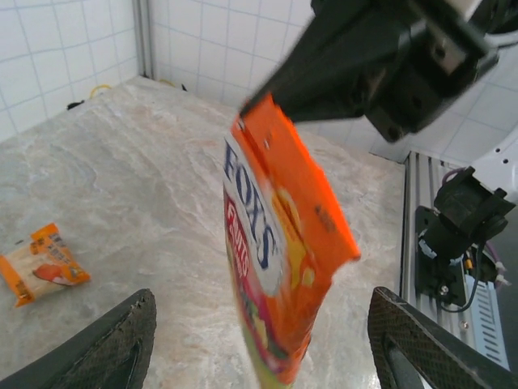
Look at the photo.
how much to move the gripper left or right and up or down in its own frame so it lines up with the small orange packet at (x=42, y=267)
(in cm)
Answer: left: 25.9 cm / down: 17.4 cm
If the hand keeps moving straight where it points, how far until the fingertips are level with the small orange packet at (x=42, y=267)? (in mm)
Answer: 222 mm
